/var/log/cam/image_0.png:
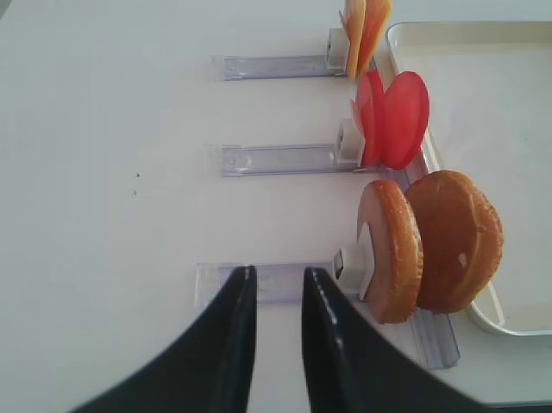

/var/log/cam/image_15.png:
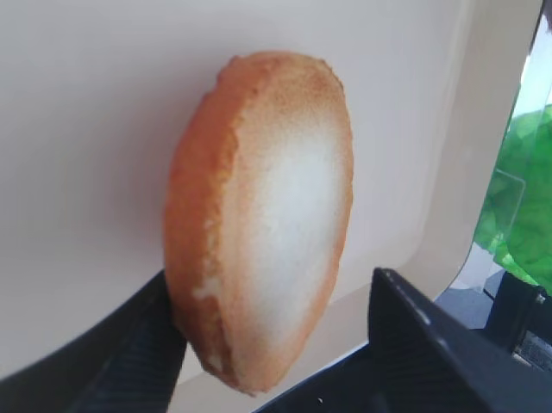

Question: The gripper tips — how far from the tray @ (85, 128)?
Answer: 6.9 cm.

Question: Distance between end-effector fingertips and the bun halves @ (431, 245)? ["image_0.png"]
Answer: 19.5 cm.

